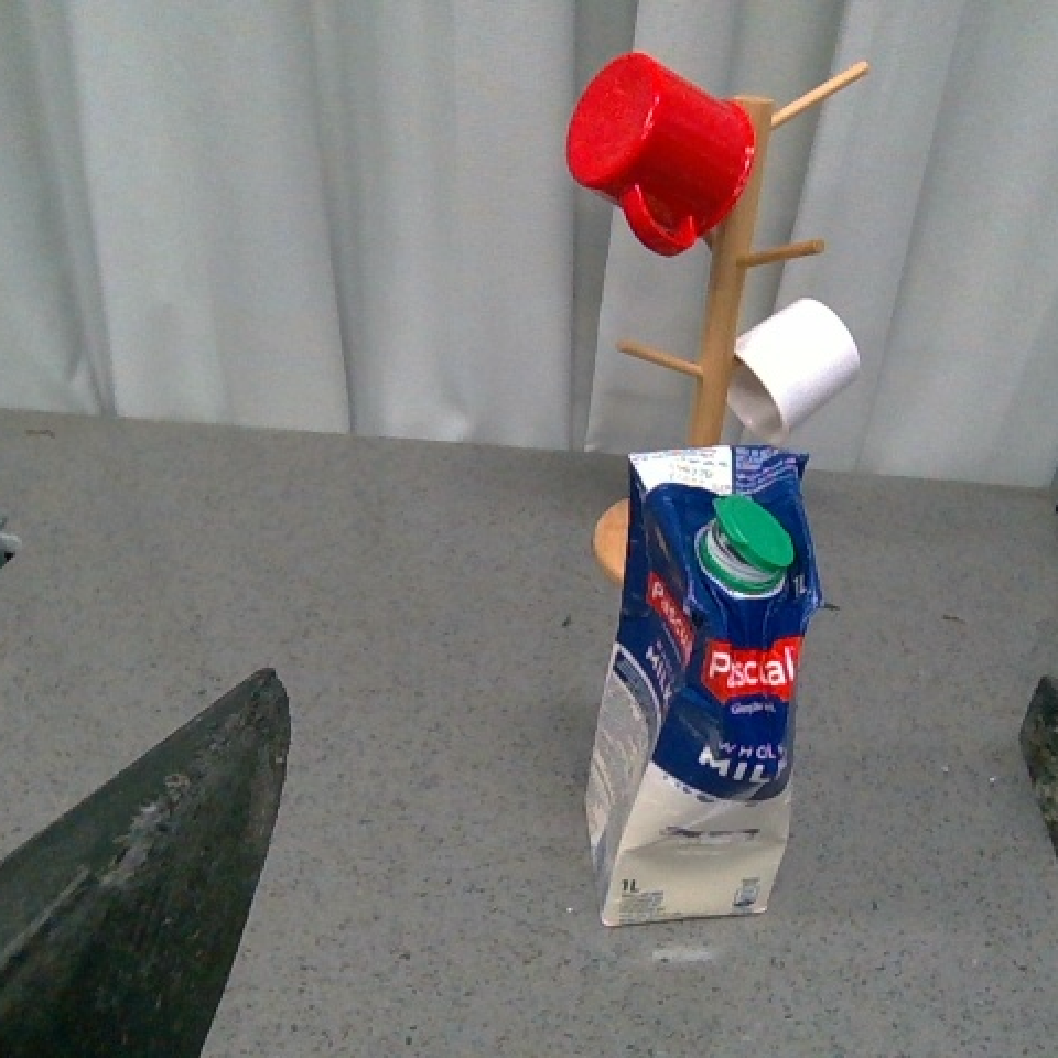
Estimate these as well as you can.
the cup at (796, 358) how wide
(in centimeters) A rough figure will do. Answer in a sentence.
Measured across, the cup at (796, 358) comes to 9 centimeters.
